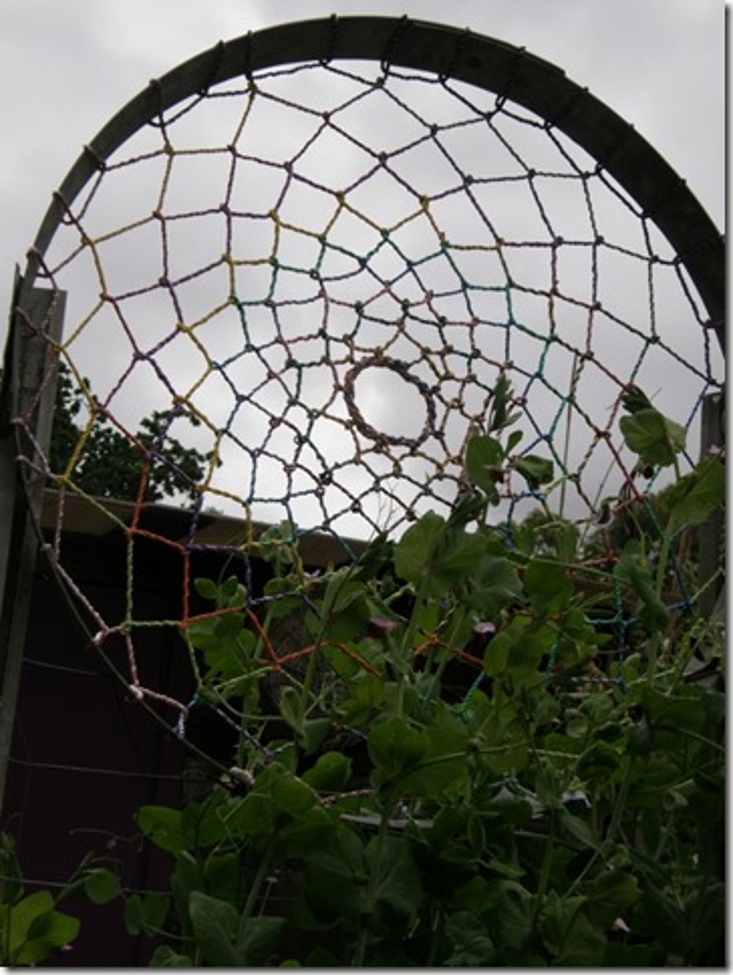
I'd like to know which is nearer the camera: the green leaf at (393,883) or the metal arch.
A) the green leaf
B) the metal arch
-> A
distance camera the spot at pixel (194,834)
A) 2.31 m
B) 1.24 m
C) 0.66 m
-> A
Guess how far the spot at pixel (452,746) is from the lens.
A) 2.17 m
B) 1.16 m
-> A
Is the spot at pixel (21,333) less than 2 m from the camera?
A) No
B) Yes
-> A
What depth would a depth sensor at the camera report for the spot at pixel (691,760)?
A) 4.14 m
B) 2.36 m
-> B
